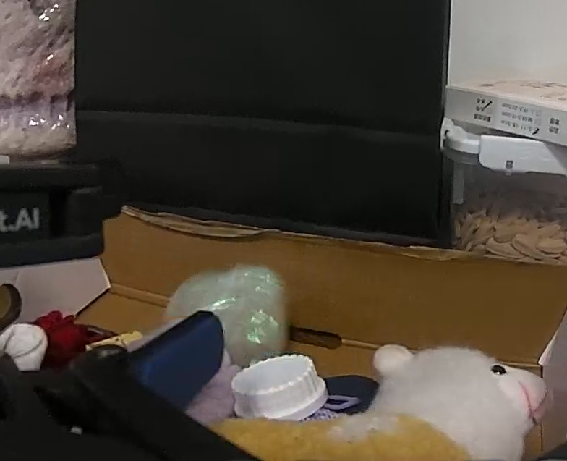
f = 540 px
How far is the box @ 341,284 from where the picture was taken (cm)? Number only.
30.4
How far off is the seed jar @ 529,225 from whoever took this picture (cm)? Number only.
30.2
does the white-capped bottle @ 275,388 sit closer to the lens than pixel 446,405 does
no
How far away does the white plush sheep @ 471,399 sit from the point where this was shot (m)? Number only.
0.154
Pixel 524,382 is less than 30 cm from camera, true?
yes
